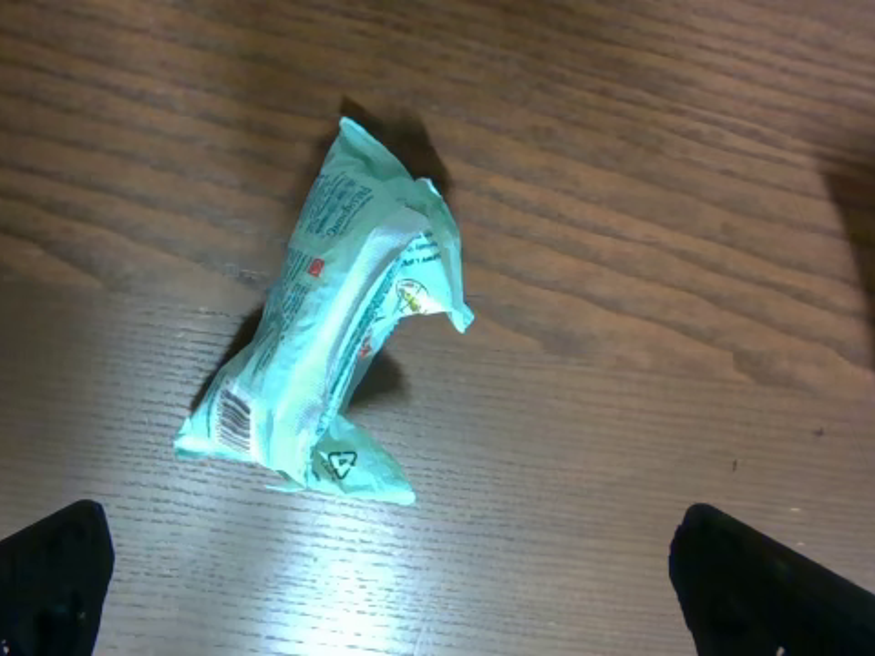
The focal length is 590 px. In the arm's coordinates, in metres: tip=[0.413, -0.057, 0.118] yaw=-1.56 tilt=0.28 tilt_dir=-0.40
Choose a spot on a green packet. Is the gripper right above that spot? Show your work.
Green packet: at (372, 257)
Going straight down, the gripper lands at: (352, 389)
Gap right in the picture ≈ 0.005 m
Gap up in the picture ≈ 0.039 m
Picture right, in the arm's axes = (cos(yaw), sin(yaw)) = (cos(-1.56), sin(-1.56)) = (0.011, -1.000)
Picture up, in the arm's axes = (-sin(yaw), cos(yaw)) = (1.000, 0.011)
Move = gap right · picture right + gap up · picture up = 0.005 · (0.011, -1.000) + 0.039 · (1.000, 0.011) = (0.039, -0.005) m
Target = tip + move = (0.413, -0.057) + (0.039, -0.005) = (0.452, -0.062) m
Distance to move = √(0.039² + (-0.005)²) = 0.039 m
Lined up (within 0.02 m)? 0.039 ≥ 0.02, so no
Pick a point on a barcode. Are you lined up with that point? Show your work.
Barcode: at (234, 409)
Going straight down, the gripper lands at: (352, 389)
Gap right in the picture ≈ -0.036 m
Gap up in the picture ≈ -0.008 m
Picture right, in the arm's axes = (cos(yaw), sin(yaw)) = (cos(-1.56), sin(-1.56)) = (0.011, -1.000)
Picture up, in the arm's axes = (-sin(yaw), cos(yaw)) = (1.000, 0.011)
Move = gap right · picture right + gap up · picture up = -0.036 · (0.011, -1.000) + (-0.008) · (1.000, 0.011) = (-0.008, 0.036) m
Target = tip + move = (0.413, -0.057) + (-0.008, 0.036) = (0.405, -0.021) m
Distance to move = √((-0.008)² + 0.036²) = 0.037 m
Lined up (within 0.02 m)? 0.037 ≥ 0.02, so no
